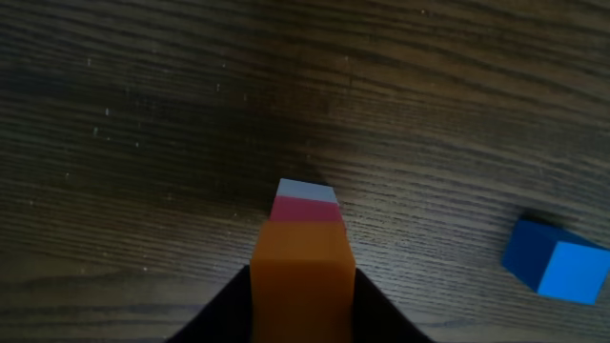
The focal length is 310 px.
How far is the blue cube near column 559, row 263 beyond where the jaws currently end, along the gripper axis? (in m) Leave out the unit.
0.033
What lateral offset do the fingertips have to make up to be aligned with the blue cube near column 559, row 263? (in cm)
right: 11.1
